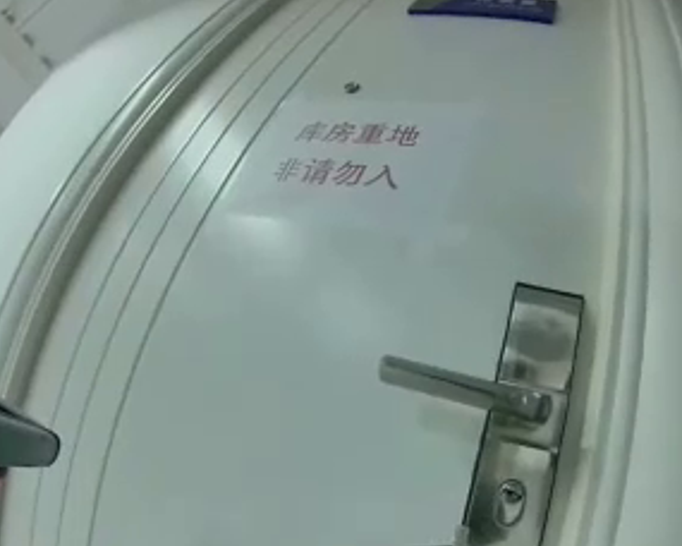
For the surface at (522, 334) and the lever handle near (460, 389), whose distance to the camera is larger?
The surface at (522, 334).
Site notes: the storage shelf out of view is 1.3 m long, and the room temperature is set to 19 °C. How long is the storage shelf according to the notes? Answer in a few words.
1.3 m long
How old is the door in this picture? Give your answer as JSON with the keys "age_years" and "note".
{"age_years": null, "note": "The door's age can't be told from the photo."}
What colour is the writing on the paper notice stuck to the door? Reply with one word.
Red
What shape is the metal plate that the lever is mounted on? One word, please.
Rectangular
